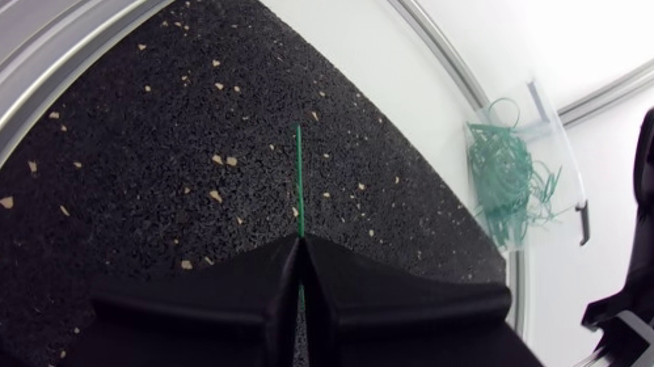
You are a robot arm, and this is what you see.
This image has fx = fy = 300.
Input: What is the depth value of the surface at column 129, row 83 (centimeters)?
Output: 13
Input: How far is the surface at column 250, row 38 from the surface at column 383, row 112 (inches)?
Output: 7
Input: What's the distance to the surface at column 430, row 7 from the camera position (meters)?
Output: 0.51
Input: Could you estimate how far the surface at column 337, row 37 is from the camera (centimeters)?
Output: 30
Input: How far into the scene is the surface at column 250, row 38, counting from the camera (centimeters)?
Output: 20
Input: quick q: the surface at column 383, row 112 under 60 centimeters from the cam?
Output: Yes
